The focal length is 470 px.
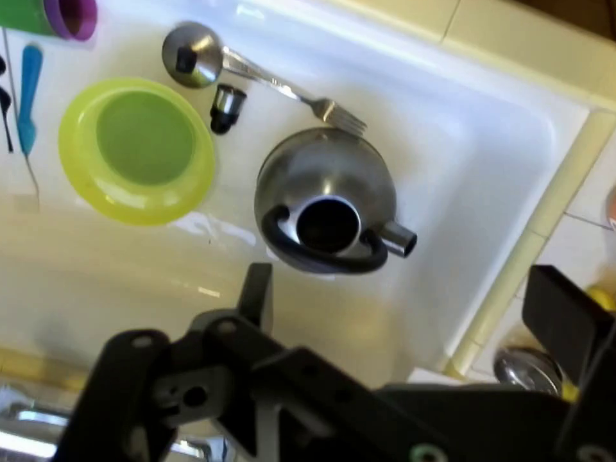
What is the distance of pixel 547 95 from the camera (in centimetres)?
47.1

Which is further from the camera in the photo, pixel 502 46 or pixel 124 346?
pixel 502 46

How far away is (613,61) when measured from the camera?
437 mm

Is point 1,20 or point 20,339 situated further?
point 20,339

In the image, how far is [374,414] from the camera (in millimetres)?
78

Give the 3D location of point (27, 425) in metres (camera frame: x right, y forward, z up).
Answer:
(-0.219, 0.367, -0.152)

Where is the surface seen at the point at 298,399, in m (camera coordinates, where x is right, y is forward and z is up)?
(-0.002, 0.085, -0.030)

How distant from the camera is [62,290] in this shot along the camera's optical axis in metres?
0.665

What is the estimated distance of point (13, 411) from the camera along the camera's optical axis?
15.43 inches

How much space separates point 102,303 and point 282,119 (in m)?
0.358

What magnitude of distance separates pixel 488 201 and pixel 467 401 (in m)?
0.533

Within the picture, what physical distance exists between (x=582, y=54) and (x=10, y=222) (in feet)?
2.453

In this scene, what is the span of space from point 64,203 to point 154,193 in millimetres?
155

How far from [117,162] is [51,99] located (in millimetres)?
123

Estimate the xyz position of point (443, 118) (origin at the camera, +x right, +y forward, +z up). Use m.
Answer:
(0.178, 0.619, 0.148)

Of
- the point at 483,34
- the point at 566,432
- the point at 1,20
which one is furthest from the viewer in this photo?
the point at 1,20

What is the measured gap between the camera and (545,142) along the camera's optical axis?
501 mm

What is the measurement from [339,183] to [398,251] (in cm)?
10.8

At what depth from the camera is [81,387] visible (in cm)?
55.5

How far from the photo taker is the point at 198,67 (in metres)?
0.592

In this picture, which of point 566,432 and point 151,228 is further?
point 151,228

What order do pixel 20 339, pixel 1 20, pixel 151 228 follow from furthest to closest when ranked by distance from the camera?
pixel 151 228, pixel 20 339, pixel 1 20

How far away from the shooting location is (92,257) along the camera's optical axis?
0.703 meters
